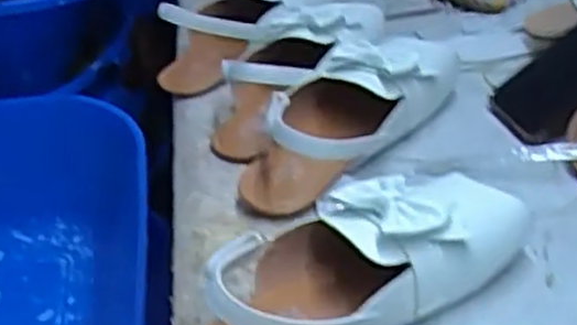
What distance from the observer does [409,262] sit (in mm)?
423

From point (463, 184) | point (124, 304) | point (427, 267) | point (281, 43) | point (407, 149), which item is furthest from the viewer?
point (124, 304)

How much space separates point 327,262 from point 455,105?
0.672 feet

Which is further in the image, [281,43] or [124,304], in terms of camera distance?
[124,304]

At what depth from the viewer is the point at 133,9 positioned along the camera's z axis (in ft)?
4.30

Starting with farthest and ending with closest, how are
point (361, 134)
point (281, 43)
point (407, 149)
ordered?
point (281, 43), point (407, 149), point (361, 134)

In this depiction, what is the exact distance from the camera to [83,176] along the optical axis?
3.336 ft

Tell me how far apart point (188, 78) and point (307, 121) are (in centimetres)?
21.7

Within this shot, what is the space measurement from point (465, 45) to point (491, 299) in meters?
0.31

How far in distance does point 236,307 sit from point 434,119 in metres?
0.28

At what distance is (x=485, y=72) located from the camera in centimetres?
68.9

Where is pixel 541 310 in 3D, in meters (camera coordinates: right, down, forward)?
(0.139, 0.081, 0.440)

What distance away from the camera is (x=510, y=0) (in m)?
0.73

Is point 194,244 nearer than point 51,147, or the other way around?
point 194,244

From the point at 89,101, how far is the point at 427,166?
54.0 centimetres

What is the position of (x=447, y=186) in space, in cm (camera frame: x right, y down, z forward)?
(9.7, 1.5, 48.9)

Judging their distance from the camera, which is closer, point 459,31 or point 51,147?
point 459,31

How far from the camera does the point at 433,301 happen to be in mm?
440

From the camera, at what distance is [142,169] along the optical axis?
959 millimetres

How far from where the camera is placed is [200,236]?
1.798 ft

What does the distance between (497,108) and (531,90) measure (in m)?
0.03

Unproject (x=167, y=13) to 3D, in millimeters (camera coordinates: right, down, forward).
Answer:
(-103, -128, 695)

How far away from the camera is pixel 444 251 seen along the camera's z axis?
435 mm
